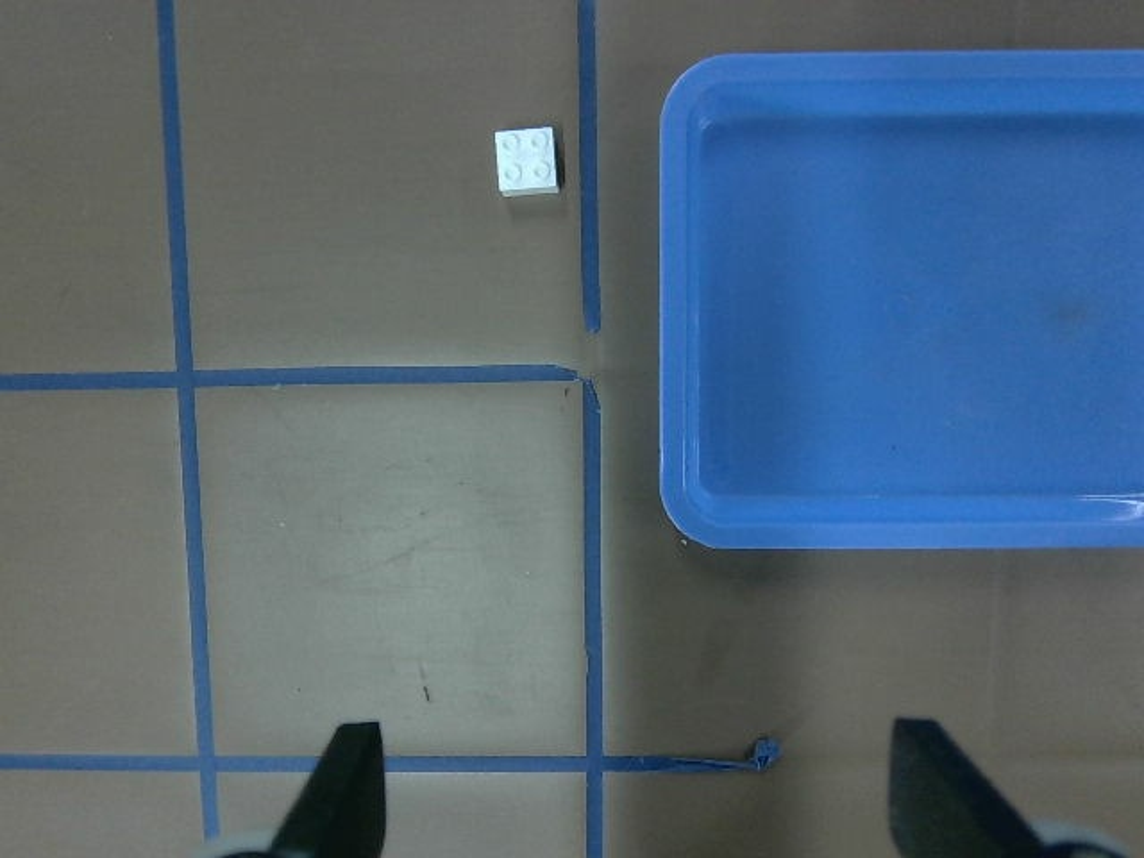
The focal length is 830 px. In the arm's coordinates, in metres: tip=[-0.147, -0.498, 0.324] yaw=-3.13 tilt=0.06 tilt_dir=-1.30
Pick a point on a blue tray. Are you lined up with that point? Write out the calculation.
Blue tray: at (903, 233)
Where the gripper would land: (611, 498)
Offset right in the image ≈ 0.169 m
Offset up in the image ≈ 0.151 m
Image right, in the arm's axes = (cos(yaw), sin(yaw)) = (cos(-3.13), sin(-3.13)) = (-1.000, -0.012)
Image up, in the arm's axes = (-sin(yaw), cos(yaw)) = (0.012, -1.000)
Move = offset right * image right + offset up * image up = 0.169 * (-1.000, -0.012) + 0.151 * (0.012, -1.000) = (-0.167, -0.153) m
Goal = tip + move = (-0.147, -0.498) + (-0.167, -0.153) = (-0.314, -0.651) m
Length of the move = sqrt((-0.167)^2 + (-0.153)^2) = 0.226 m
Lined up (within 0.02 m)? 0.226 >= 0.02, so no
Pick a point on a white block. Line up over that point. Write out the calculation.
White block: at (526, 151)
Where the gripper would land: (611, 498)
Offset right in the image ≈ -0.045 m
Offset up in the image ≈ 0.200 m
Image right, in the arm's axes = (cos(yaw), sin(yaw)) = (cos(-3.13), sin(-3.13)) = (-1.000, -0.012)
Image up, in the arm's axes = (-sin(yaw), cos(yaw)) = (0.012, -1.000)
Move = offset right * image right + offset up * image up = -0.045 * (-1.000, -0.012) + 0.200 * (0.012, -1.000) = (0.047, -0.199) m
Goal = tip + move = (-0.147, -0.498) + (0.047, -0.199) = (-0.100, -0.697) m
Length of the move = sqrt(0.047^2 + (-0.199)^2) = 0.204 m
Lined up to begin with (within 0.02 m)? 0.204 >= 0.02, so no
